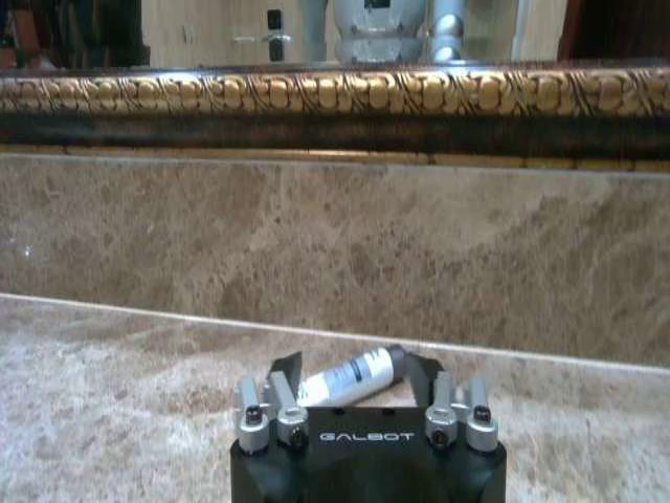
In this image, the depth of pixel (645, 341) is roughly 28 centimeters.
Between pixel (215, 334) and pixel (302, 428), the nearer to the camera turns out to be pixel (302, 428).
From the camera's viewpoint, the farther of pixel (532, 157) and pixel (609, 28) is pixel (609, 28).
